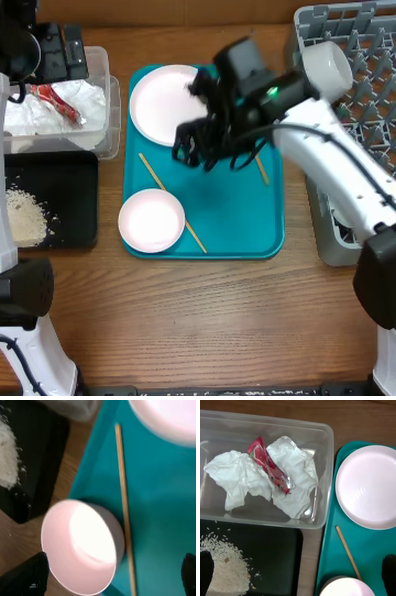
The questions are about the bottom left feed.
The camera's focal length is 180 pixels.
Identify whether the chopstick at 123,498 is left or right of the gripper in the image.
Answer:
right
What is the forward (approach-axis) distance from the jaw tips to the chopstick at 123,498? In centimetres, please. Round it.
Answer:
14 centimeters
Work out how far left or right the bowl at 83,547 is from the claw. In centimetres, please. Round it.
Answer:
left 5 centimeters
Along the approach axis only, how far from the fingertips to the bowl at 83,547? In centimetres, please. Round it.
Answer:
14 centimeters
